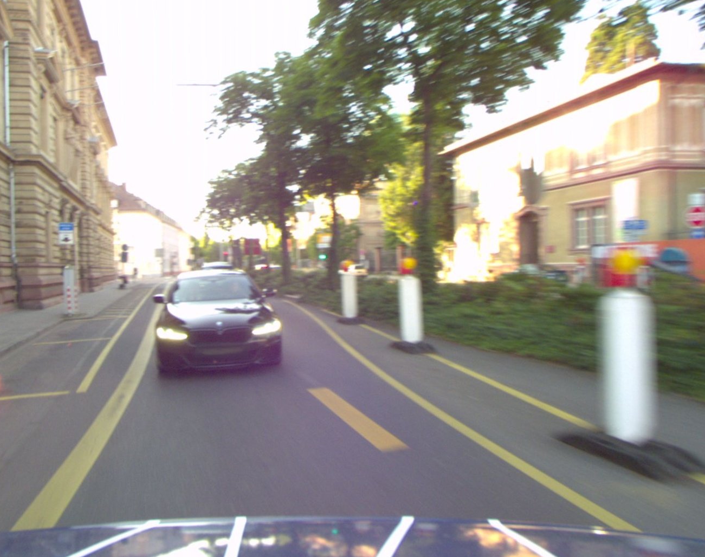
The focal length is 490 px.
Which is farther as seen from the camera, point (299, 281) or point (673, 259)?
point (299, 281)

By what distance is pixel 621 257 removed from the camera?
19.6 meters

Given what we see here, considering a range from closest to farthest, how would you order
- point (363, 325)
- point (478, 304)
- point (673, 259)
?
point (478, 304)
point (363, 325)
point (673, 259)

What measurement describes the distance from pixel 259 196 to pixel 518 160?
18120mm

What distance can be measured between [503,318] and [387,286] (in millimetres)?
5188

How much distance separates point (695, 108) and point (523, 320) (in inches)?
945

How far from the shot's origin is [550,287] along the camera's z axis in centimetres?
969

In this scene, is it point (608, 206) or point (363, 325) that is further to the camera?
point (608, 206)

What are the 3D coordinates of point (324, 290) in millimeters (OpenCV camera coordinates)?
(-1162, 441, 17816)

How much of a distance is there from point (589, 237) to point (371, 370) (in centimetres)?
2688

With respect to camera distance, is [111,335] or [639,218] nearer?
[111,335]

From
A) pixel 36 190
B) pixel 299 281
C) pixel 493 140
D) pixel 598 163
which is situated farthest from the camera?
pixel 493 140

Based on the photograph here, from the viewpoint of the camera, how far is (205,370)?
259 inches

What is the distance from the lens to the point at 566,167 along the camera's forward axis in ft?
106

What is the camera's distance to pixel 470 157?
133 feet

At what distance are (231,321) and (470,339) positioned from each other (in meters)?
4.36

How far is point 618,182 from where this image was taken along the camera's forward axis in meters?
29.1

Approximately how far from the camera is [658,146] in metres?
27.1

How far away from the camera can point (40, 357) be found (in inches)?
347

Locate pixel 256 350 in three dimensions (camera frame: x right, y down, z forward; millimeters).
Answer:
(-1463, 1054, 7094)

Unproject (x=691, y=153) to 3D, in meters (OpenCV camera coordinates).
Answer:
(15.44, -6.01, 27.73)

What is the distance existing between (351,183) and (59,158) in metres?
16.3

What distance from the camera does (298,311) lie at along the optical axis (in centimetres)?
1619
